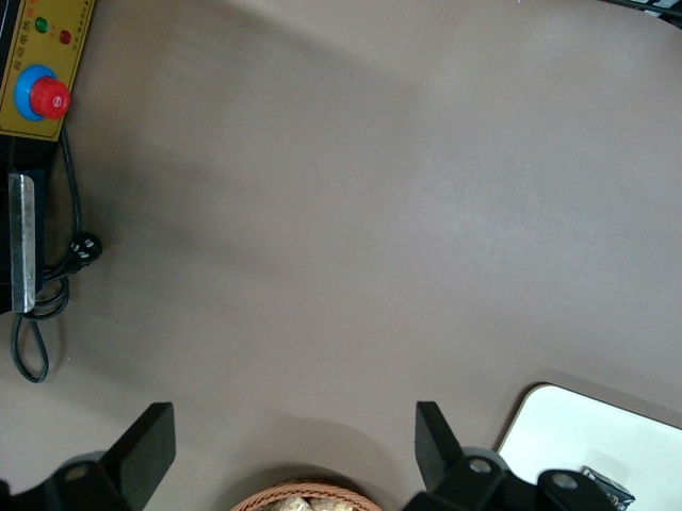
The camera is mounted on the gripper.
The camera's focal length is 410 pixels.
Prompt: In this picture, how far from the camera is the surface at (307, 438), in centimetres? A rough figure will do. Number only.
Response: 56

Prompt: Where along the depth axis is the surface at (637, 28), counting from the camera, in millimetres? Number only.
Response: 456

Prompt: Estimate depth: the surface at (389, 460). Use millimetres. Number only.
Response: 557

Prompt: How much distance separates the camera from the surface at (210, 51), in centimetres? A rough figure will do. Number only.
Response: 47

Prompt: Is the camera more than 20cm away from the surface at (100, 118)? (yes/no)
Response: yes

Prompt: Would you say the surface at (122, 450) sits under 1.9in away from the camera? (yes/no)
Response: no

